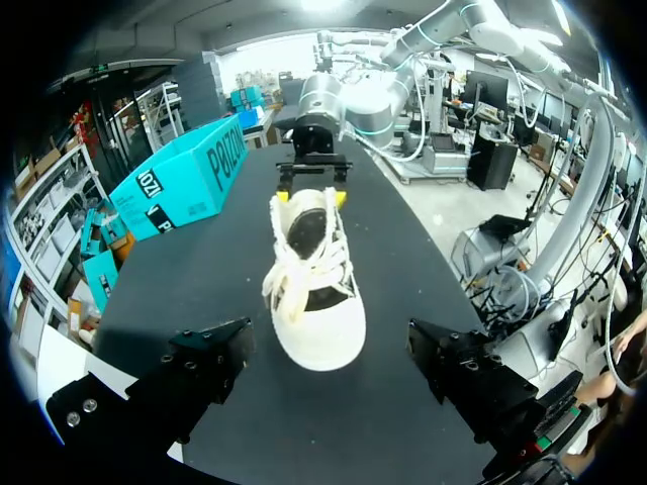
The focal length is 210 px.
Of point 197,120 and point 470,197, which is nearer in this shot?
point 197,120

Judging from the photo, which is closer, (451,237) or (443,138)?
(451,237)

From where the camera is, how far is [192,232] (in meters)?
0.38

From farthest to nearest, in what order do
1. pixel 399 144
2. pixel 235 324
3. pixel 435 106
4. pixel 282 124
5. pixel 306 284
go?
pixel 399 144 → pixel 435 106 → pixel 282 124 → pixel 306 284 → pixel 235 324

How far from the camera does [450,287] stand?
247 mm

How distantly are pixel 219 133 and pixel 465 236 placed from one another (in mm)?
1071

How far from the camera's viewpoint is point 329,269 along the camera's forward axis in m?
0.19

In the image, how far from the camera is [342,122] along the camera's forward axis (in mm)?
407

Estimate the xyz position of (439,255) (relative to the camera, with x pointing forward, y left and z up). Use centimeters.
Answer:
(28.6, -15.6, -0.7)

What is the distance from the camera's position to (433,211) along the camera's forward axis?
1.53 metres

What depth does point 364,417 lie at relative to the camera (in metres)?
0.16

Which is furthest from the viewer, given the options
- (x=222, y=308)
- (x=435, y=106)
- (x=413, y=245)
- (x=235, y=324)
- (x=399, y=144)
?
(x=399, y=144)

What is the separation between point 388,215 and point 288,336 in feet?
0.86

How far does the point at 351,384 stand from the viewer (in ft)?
0.60

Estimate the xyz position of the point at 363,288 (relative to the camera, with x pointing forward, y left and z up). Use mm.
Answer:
(261, -38, -47)

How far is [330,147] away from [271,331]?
298 millimetres

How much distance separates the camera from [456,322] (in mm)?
213

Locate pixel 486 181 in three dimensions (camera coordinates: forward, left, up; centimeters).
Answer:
(166.6, -155.4, 70.1)

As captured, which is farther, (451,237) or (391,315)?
(451,237)

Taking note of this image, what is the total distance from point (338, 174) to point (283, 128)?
1.08 m

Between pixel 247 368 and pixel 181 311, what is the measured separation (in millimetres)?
146

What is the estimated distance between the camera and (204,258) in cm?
32.3

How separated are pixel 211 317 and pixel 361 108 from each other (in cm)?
49.2
